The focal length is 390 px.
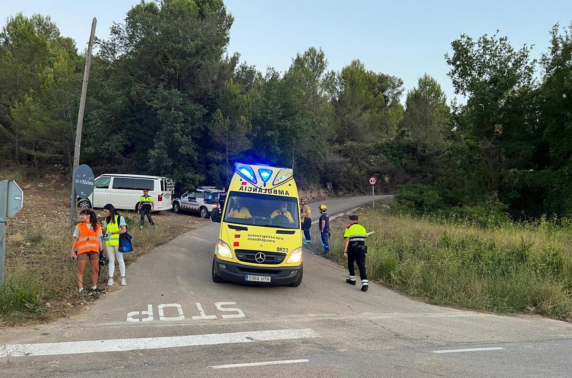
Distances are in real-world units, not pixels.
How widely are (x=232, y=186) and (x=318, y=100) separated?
114 feet

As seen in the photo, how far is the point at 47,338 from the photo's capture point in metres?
5.23

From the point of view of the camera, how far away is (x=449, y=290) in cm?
870

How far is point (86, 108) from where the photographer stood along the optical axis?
26.5 meters

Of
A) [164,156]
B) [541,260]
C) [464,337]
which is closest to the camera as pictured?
[464,337]

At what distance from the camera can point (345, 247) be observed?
9.03 metres

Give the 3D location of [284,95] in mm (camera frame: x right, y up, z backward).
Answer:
(-128, 7181, -29656)

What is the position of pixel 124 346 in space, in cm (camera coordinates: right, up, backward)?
(-209, -205, -501)

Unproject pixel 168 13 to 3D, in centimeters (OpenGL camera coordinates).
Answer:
(-780, 1169, -2567)

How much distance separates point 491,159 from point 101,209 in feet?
86.5

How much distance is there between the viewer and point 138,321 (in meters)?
6.11

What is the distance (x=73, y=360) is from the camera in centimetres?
453

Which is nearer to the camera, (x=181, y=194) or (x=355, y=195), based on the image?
(x=181, y=194)

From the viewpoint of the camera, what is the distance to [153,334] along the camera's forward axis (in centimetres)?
551

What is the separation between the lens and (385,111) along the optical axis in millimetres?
53375

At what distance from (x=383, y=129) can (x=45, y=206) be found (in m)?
42.4

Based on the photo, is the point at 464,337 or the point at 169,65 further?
the point at 169,65

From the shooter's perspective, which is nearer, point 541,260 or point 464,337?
point 464,337

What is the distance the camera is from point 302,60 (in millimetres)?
43219

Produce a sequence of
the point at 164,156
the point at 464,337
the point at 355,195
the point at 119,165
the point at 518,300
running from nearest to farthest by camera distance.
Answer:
the point at 464,337, the point at 518,300, the point at 164,156, the point at 119,165, the point at 355,195

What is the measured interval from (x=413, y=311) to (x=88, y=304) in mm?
6071

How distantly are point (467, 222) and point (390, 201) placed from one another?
35.5 feet

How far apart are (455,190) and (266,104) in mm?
17438
